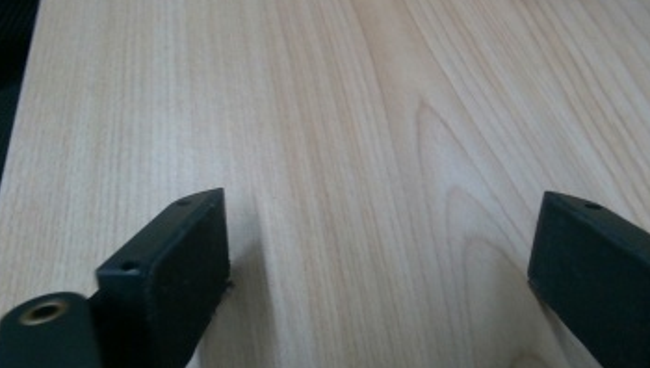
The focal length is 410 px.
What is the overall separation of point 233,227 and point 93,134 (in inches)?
2.27

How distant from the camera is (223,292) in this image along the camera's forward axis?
10.3cm

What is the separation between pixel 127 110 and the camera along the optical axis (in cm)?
13.4

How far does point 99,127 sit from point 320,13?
87 mm

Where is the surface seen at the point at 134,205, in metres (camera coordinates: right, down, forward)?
(-0.054, 0.006, 0.116)

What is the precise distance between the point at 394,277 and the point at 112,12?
146mm

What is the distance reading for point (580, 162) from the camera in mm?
118

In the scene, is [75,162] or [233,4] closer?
[75,162]

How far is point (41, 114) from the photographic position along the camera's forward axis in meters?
0.14

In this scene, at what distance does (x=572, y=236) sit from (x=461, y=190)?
0.134ft

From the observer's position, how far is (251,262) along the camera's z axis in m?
0.11

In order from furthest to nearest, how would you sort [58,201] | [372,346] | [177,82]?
1. [177,82]
2. [58,201]
3. [372,346]

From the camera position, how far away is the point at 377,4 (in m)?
0.16

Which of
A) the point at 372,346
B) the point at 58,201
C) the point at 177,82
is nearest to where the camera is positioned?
the point at 372,346

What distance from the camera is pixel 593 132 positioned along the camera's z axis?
12.3cm

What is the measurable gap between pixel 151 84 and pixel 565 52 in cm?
14.4

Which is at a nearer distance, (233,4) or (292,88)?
(292,88)

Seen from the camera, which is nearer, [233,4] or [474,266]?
[474,266]

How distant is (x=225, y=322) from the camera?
0.10 meters

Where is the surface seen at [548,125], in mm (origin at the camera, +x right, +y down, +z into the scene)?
(70, -18, 125)

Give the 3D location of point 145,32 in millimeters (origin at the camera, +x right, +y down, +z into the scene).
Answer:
(-66, -56, 153)

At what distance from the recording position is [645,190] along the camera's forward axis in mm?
112

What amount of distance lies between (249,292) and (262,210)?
0.076 feet
